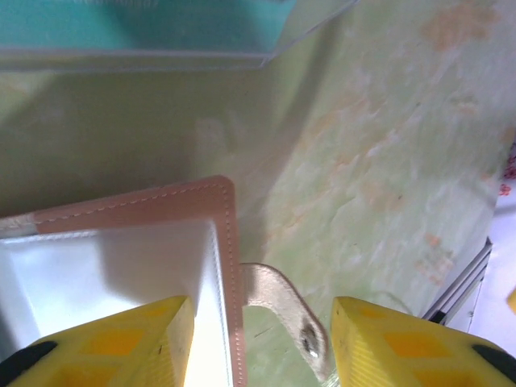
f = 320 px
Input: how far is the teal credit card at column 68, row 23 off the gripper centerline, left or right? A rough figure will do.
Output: left 0.05 m
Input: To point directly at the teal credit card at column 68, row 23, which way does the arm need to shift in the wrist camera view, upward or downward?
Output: up
